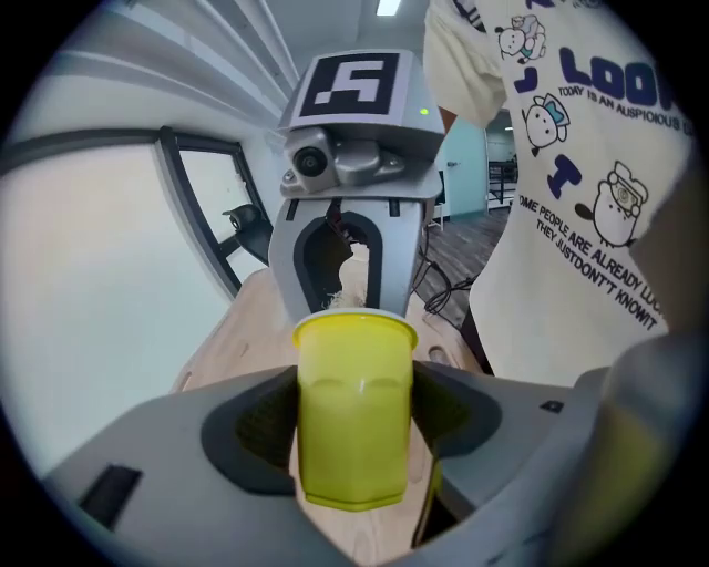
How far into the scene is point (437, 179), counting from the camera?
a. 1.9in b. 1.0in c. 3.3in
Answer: c.
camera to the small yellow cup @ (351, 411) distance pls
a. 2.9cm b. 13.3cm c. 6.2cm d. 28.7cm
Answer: c.
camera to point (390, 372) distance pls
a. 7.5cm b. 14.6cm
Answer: a.
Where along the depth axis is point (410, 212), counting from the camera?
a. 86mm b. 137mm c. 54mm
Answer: a.
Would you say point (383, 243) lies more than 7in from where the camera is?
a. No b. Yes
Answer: a.
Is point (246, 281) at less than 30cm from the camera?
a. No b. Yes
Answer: a.
